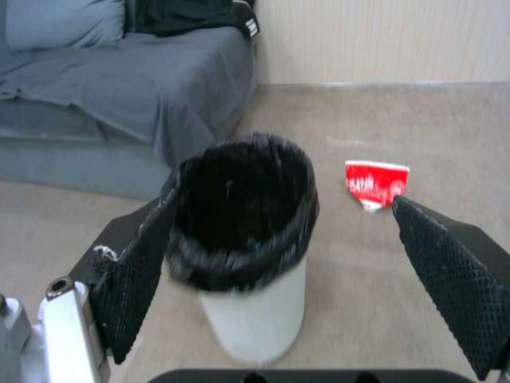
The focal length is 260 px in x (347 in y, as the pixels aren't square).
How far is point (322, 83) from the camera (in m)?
1.224
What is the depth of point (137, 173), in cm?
78.8
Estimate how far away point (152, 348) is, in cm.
52.9
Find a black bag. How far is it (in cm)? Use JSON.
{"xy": [248, 208], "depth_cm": 54.6}
